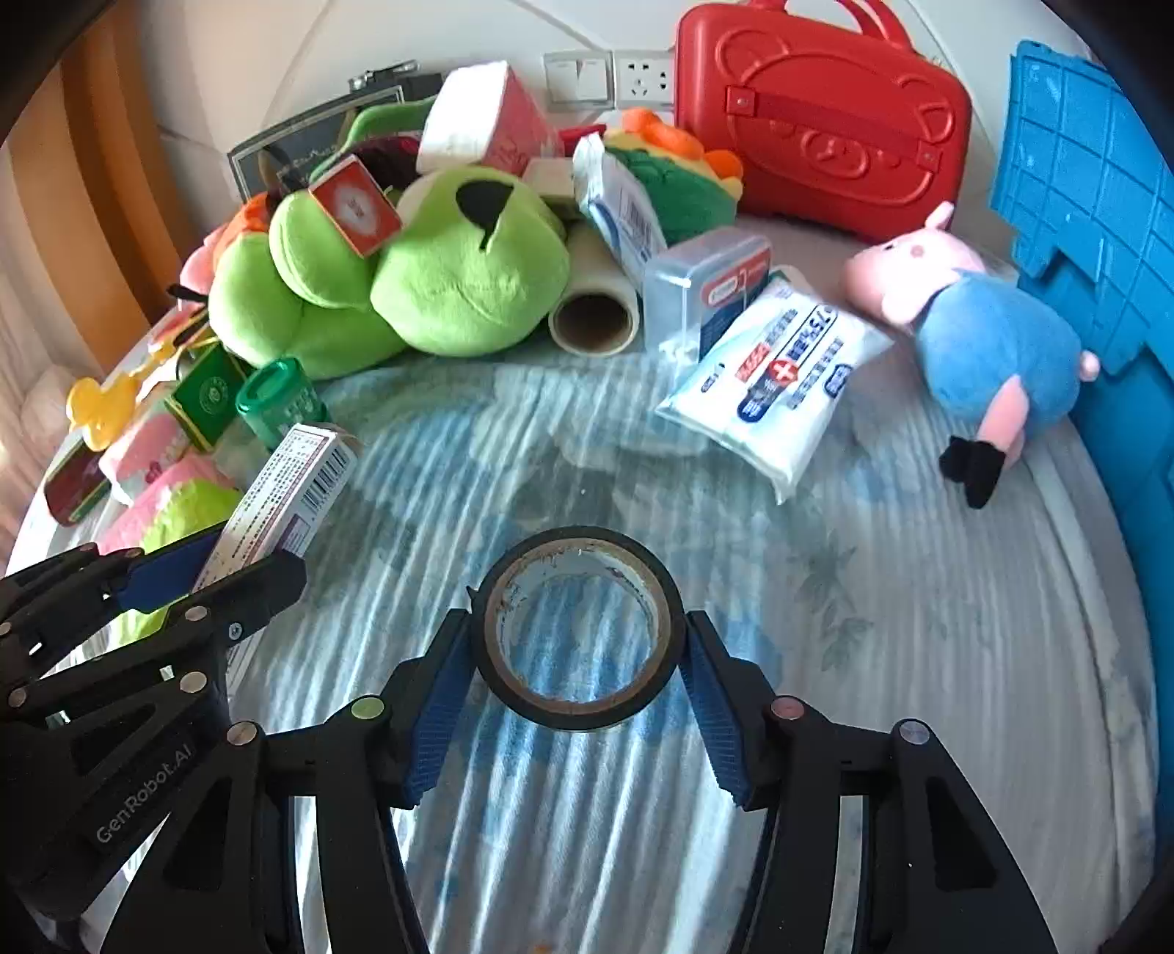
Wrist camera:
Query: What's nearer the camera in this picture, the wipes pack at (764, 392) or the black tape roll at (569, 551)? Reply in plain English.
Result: Between the wipes pack at (764, 392) and the black tape roll at (569, 551), the one that comes first in depth is the black tape roll.
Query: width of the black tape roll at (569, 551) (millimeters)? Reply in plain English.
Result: A grasp on the black tape roll at (569, 551) requires a jaw opening of about 53 mm.
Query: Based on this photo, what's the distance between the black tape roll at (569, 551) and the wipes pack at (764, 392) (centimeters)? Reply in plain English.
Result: The 3D distance between the black tape roll at (569, 551) and the wipes pack at (764, 392) comes to 11.5 cm.
